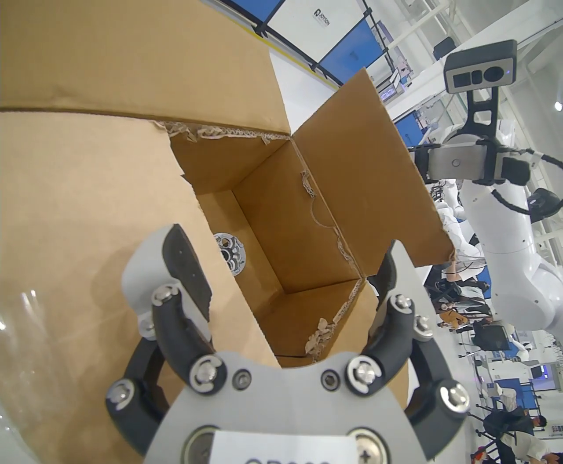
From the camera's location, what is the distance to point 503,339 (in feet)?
10.710

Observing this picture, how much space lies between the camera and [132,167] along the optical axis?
0.122 meters

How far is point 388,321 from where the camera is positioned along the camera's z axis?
7.6 cm

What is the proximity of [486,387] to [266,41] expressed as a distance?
7753 mm

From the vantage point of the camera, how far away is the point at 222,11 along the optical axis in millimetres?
1891

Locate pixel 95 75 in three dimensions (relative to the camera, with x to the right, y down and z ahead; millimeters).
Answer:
(-124, -101, 124)

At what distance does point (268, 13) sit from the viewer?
85.47 inches

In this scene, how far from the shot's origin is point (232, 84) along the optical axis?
0.723 feet

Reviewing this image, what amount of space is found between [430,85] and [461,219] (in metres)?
6.157

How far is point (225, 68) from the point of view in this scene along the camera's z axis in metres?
0.215

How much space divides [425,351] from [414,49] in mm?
8630

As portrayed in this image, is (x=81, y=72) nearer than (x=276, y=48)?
Yes

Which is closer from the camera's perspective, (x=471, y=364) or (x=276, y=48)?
(x=276, y=48)

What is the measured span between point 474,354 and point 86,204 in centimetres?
667.1

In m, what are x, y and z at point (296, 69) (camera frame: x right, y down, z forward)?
(0.129, -2.232, 2.798)

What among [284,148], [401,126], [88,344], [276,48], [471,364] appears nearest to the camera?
[88,344]

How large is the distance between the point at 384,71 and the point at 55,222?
6.186 metres

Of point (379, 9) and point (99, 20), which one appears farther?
point (379, 9)

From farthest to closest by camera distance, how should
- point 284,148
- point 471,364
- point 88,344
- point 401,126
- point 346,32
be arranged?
point 401,126
point 471,364
point 346,32
point 284,148
point 88,344

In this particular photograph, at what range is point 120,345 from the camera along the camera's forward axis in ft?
0.302

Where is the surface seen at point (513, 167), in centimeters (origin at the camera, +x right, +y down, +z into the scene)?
(21.1, -6.1, 17.9)

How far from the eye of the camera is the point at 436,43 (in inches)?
211.10

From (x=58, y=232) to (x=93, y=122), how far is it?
69 mm
